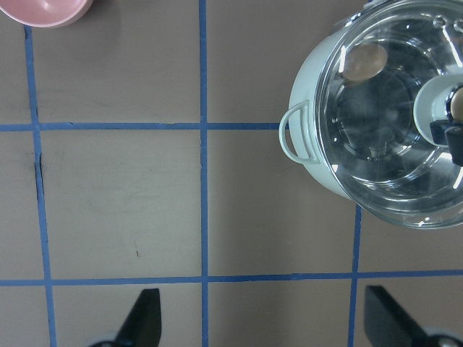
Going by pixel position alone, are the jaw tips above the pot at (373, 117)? no
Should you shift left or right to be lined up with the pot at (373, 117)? right
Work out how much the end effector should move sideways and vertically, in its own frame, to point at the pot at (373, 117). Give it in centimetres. right 17.7; up 10.2
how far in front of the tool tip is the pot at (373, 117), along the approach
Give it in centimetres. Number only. 31.5
